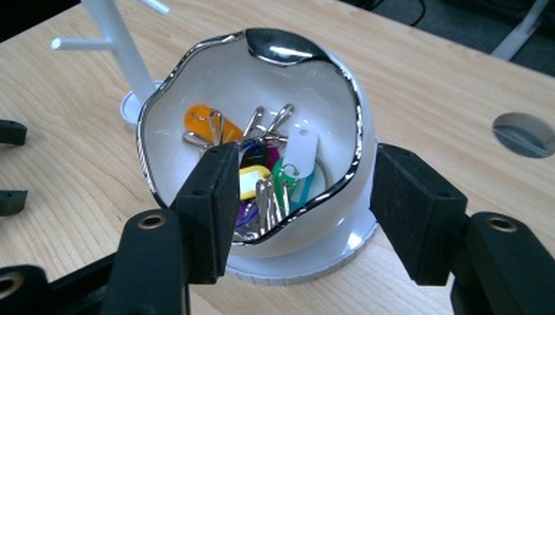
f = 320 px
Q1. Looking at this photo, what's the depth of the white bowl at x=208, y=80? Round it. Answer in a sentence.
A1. The estimated depth of the white bowl at x=208, y=80 from the camera is 0.22 metres.

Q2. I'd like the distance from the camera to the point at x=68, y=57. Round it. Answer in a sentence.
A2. From the lens, the point at x=68, y=57 is about 0.37 metres away.

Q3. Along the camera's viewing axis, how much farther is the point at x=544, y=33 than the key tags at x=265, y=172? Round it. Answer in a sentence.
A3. The depth of the point at x=544, y=33 exceeds that of the key tags at x=265, y=172 by 1.12 metres.

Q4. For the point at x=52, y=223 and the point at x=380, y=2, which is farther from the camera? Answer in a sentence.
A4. In this photo, of the point at x=52, y=223 and the point at x=380, y=2, the more distant one is the point at x=380, y=2.

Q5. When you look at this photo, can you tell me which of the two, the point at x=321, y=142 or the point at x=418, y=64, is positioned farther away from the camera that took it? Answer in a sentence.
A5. Of the point at x=321, y=142 and the point at x=418, y=64, the more remote from the camera is the point at x=418, y=64.

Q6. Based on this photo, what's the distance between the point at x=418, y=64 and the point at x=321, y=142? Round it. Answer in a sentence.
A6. The estimated distance from the point at x=321, y=142 to the point at x=418, y=64 is 0.17 metres.

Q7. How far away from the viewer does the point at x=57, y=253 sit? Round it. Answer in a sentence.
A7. The image puts the point at x=57, y=253 at a depth of 0.23 metres.

